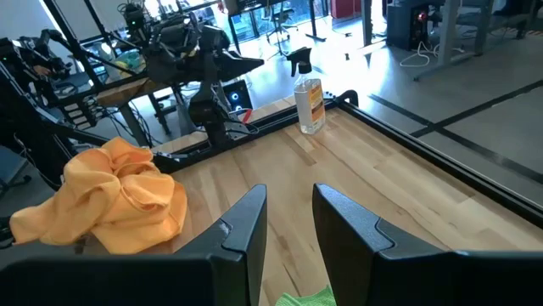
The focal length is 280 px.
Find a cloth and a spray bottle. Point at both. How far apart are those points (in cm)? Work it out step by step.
Cloth: pixel (120, 201), depth ~ 46.4 cm
Spray bottle: pixel (308, 87), depth ~ 68.5 cm
Difference in the image plane ~ 42.3 cm
Depth difference = 68.5 - 46.4 = 22.1 cm
Straight-line distance = sqrt(difference in the image plane**2 + depth difference**2) = sqrt(42.3**2 + 22.1**2) = 47.7 cm
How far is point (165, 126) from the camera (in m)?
2.960
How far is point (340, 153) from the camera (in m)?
0.659
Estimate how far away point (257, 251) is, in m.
0.072
